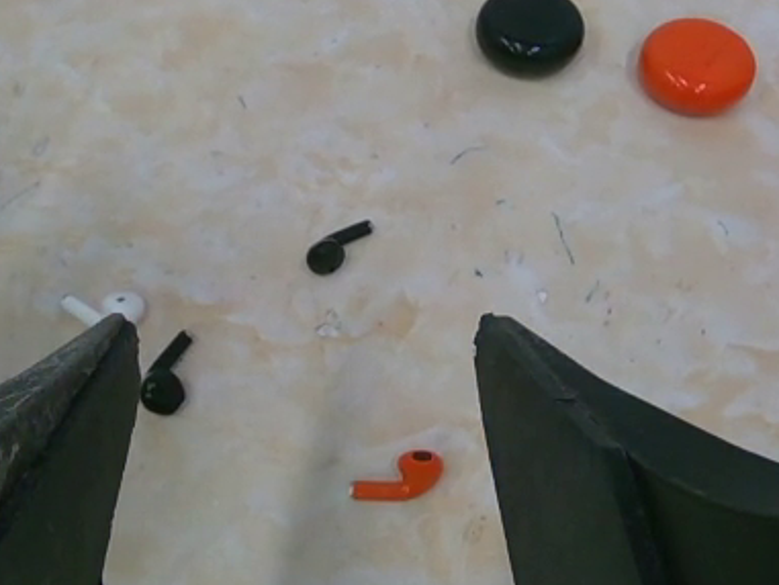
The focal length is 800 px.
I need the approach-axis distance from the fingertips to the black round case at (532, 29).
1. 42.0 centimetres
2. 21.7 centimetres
2.
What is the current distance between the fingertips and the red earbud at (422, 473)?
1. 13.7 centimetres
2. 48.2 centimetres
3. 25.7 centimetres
1.
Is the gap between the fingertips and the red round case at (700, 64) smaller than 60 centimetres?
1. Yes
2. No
1.
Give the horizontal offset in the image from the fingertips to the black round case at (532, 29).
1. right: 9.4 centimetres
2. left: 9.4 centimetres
1.
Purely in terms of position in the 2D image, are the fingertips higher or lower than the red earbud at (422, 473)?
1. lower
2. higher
2.
